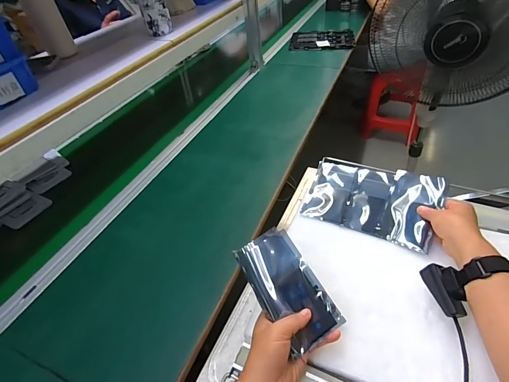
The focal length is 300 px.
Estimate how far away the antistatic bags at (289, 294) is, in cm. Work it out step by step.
Edge pixels: (255, 239), (321, 342)
Physical span ≈ 16.7 cm
Apparent span = sqrt((321 - 255)^2 + (342 - 239)^2) = 122 px
Distance from the camera = focal length * physical span / apparent span = 300 * 16.7 / 122 = 41.1 cm
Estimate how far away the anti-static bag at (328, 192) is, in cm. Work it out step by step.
Edge pixels: (340, 161), (320, 220)
Physical span ≈ 13.0 cm
Apparent span = sqrt((340 - 320)^2 + (220 - 161)^2) = 62 px
Distance from the camera = focal length * physical span / apparent span = 300 * 13.0 / 62 = 62.9 cm
